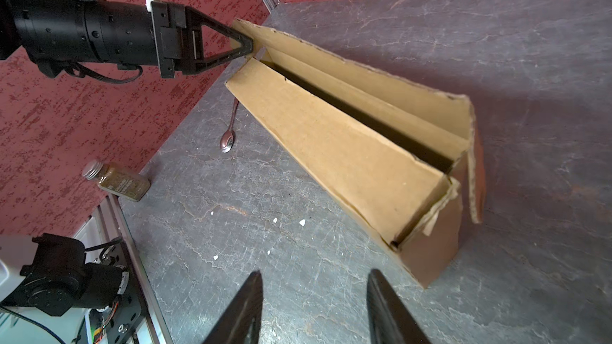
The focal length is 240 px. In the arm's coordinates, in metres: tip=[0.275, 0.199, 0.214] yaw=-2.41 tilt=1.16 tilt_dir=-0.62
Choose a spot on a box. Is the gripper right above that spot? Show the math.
Box: at (389, 143)
Where the gripper would land: (401, 320)
Error right in the image ~ 0.038 m (as if seen from straight overhead; perspective puts the point's pixel left of the landing spot)
Error up in the image ~ 0.079 m
Image right, in the arm's axes = (cos(yaw), sin(yaw)) = (cos(-2.41), sin(-2.41)) = (-0.744, -0.668)
Image up, in the arm's axes = (-sin(yaw), cos(yaw)) = (0.668, -0.744)
Move = error right * image right + error up * image up = 0.038 * (-0.744, -0.668) + 0.079 * (0.668, -0.744) = (0.025, -0.084) m
Target = tip + move = (0.275, 0.199) + (0.025, -0.084) = (0.300, 0.115) m
Length of the move = sqrt(0.025**2 + (-0.084)**2) = 0.088 m
Lined up (within 0.02 m)? 0.088 >= 0.02, so no
